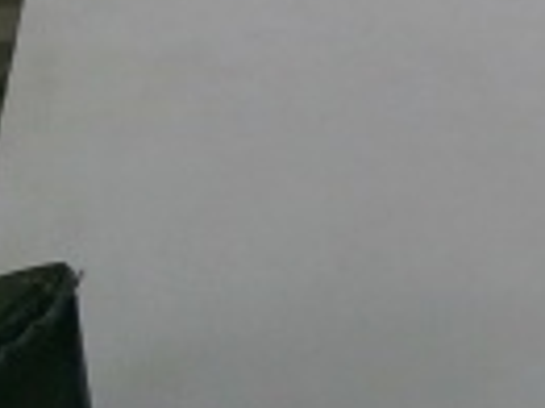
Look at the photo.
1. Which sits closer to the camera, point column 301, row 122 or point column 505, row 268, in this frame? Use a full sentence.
For point column 301, row 122 versus point column 505, row 268, closer to the camera is point column 505, row 268.
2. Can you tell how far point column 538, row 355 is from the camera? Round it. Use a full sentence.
The estimated depth of point column 538, row 355 from the camera is 16 cm.
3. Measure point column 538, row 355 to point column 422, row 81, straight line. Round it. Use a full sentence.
The distance separating point column 538, row 355 and point column 422, row 81 is roughly 9 cm.
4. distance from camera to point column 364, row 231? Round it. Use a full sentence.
In this image, the depth of point column 364, row 231 is roughly 19 cm.
